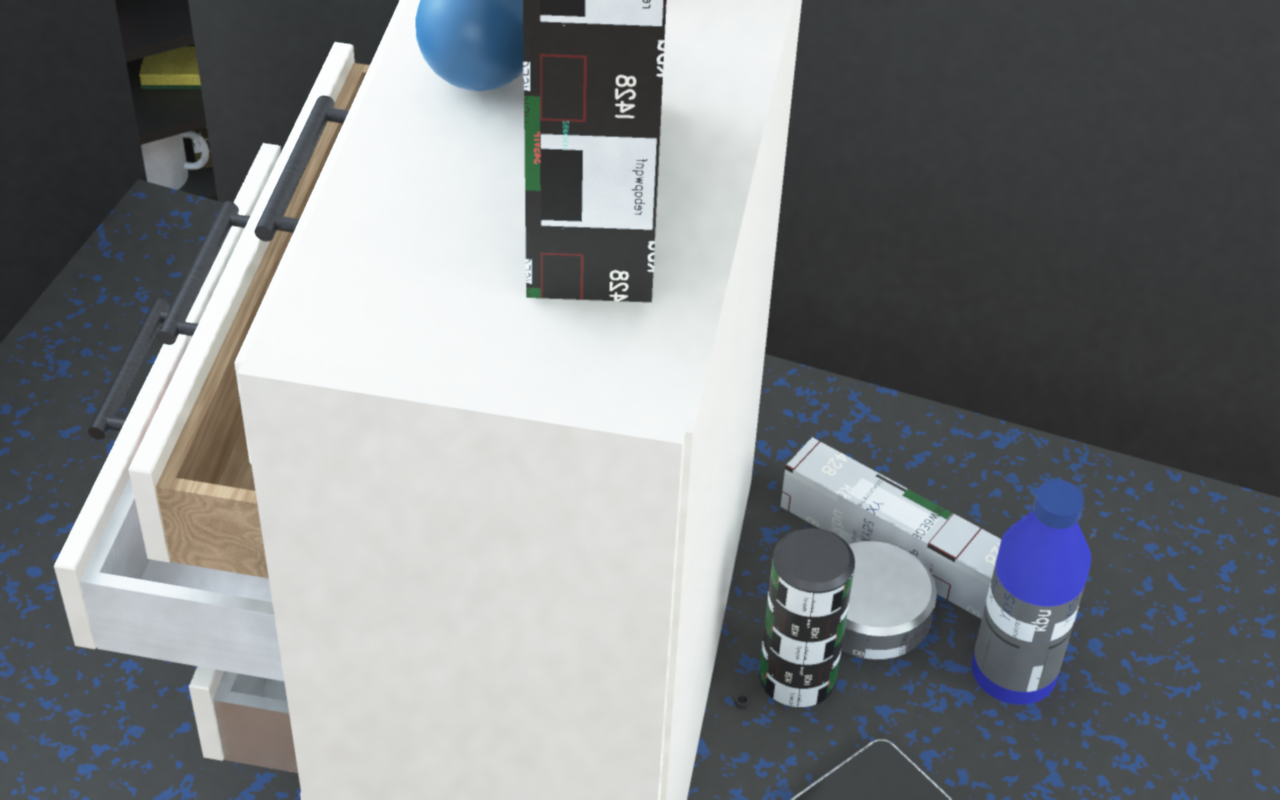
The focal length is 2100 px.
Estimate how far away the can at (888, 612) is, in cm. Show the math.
True size ~ 8.4 cm
Edge pixels: (886, 658), (893, 544)
Apparent size = sqrt((893 - 886)**2 + (658 - 544)**2) = 114 px
Distance from the camera = focal length * true size / apparent size = 2100 * 8.4 / 114 = 154.7 cm
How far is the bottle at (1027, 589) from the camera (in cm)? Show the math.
True size ~ 5.8 cm
Edge pixels: (991, 580), (1079, 602)
Apparent size = sqrt((1079 - 991)**2 + (602 - 580)**2) = 91 px
Distance from the camera = focal length * true size / apparent size = 2100 * 5.8 / 91 = 133.8 cm
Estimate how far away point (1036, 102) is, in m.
1.589
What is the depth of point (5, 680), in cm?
142.5
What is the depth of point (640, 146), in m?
0.941
